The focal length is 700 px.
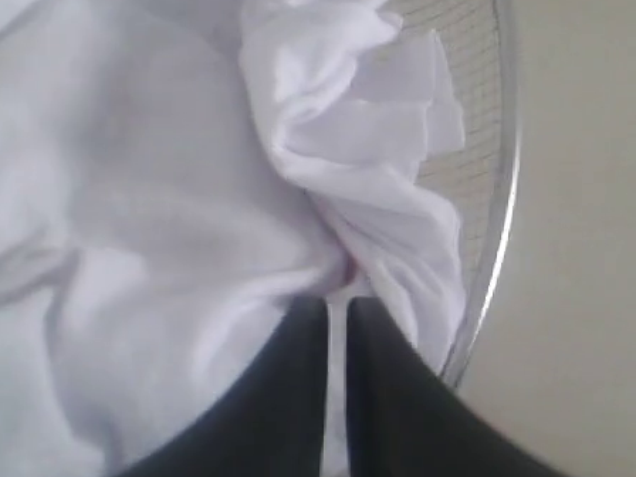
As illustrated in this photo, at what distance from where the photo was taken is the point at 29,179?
0.206 m

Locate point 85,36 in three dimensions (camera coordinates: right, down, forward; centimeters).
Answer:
(-7.8, -6.8, 23.7)

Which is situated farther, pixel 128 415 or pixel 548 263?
pixel 548 263

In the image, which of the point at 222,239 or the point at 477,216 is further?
the point at 477,216

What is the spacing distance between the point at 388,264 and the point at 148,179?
3.15 inches

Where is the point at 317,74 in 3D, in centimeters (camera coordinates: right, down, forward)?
(0.0, -5.4, 22.7)

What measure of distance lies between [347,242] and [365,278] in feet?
0.049

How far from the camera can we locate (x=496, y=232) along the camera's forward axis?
12.15 inches

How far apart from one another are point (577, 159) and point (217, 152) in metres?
0.183

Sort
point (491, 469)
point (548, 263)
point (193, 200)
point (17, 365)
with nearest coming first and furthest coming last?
point (491, 469), point (17, 365), point (193, 200), point (548, 263)

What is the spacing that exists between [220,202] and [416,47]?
4.24 inches

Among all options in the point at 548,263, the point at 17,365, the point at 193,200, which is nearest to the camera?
the point at 17,365

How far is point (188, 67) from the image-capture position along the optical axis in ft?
0.830

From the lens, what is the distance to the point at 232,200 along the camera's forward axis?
0.734 ft

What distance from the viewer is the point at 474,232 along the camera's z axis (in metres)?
0.307

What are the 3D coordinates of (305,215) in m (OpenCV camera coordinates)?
(-0.004, -0.008, 0.233)

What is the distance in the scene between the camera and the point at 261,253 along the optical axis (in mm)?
214

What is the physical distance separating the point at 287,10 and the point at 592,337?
7.46 inches

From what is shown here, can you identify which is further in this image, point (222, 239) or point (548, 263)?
point (548, 263)

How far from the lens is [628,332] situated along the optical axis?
0.306m

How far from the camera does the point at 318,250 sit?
225 millimetres

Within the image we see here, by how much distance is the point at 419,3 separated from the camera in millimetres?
337

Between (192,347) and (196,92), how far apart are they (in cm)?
10.3
